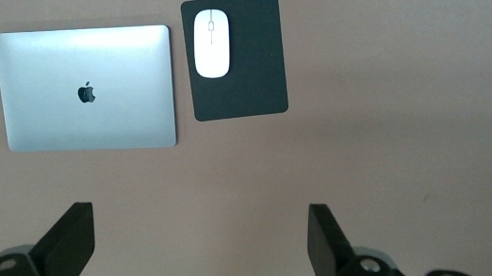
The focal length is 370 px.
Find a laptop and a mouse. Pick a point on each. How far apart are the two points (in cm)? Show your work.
Laptop: pixel (83, 89), depth: about 63.5 cm
Mouse: pixel (211, 24), depth: about 61.2 cm
Offset across the image: about 25.0 cm
Depth offset = 63.5 - 61.2 = 2.3 cm
Straight-line distance = sqrt(offset across the image^2 + depth offset^2) = sqrt(25.0^2 + 2.3^2) = 25.1 cm
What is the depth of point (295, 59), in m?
0.63
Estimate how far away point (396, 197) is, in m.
0.66
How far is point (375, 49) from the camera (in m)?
0.62
